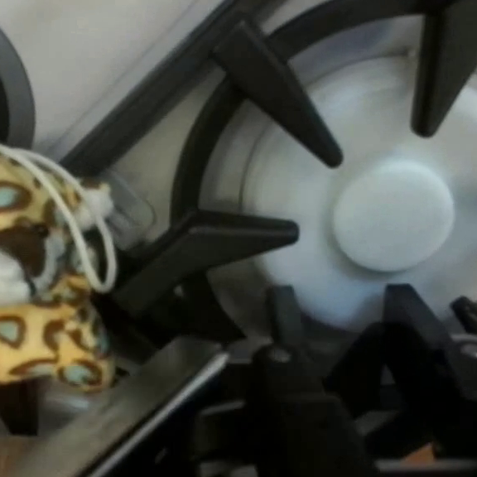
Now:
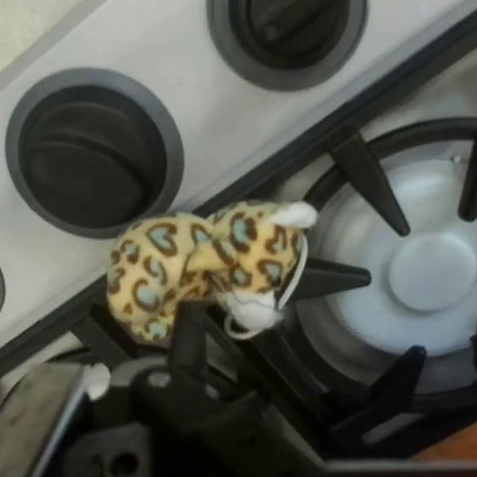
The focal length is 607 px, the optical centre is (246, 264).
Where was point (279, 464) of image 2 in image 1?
on the gripper
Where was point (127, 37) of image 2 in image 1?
out of view
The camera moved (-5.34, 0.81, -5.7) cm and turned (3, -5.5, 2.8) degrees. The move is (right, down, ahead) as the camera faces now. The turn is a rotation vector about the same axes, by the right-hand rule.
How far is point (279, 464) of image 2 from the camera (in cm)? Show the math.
Same point in image 1: it moves with the camera, so can't triangulate
Depth by eye ≈ 8.4 cm
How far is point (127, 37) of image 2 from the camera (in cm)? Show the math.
Same point in image 1: out of view, so can't triangulate
Depth by eye ≈ 20.7 cm
